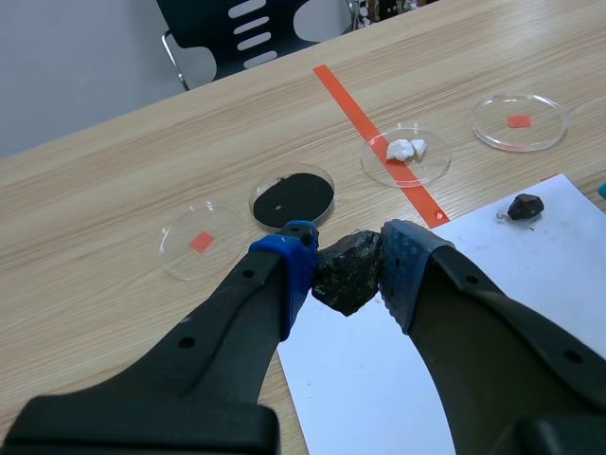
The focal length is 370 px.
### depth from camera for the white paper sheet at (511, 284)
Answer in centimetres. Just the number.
29.3

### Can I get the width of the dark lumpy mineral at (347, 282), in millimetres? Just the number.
24

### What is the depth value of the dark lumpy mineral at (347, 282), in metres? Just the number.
0.141

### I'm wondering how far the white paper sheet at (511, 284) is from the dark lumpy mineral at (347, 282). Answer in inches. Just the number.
8.4

